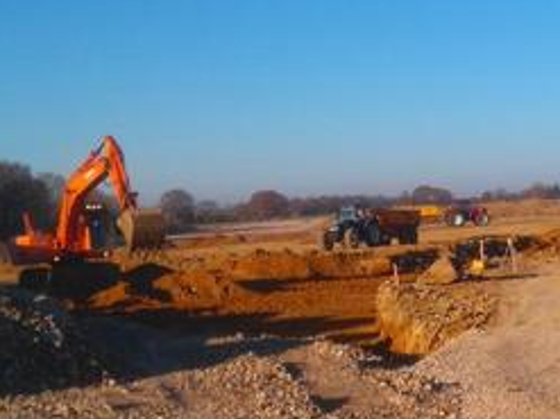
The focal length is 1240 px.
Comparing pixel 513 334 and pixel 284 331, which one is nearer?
pixel 513 334

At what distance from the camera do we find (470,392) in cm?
1401

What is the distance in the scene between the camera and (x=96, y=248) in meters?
32.3

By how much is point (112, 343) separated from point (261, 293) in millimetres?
13581

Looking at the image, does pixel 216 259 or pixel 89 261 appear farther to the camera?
pixel 216 259

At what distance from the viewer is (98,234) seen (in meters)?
32.5

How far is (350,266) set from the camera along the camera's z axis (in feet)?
130

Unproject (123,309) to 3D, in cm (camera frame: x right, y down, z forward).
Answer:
(-379, 245, 3059)

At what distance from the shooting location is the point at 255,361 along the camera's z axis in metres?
16.1

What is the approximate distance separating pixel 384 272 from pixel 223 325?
12.0 meters

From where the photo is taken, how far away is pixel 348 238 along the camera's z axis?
49.1m

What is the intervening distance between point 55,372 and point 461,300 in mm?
11302

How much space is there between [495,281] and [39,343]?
591 inches

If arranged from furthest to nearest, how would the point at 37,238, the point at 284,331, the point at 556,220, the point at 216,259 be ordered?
1. the point at 556,220
2. the point at 216,259
3. the point at 37,238
4. the point at 284,331

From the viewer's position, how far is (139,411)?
13416 mm

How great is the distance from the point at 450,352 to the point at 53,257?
660 inches

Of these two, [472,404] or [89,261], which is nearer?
[472,404]

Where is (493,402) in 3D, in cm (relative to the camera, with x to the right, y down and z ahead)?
(231, 210, 1323)

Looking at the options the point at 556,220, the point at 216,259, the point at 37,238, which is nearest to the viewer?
the point at 37,238

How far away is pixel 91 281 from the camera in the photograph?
32.4 m

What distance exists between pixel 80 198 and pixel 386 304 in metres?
9.94

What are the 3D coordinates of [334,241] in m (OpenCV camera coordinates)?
(2.19, 1.28, 49.24)

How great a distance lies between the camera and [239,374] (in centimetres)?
1517
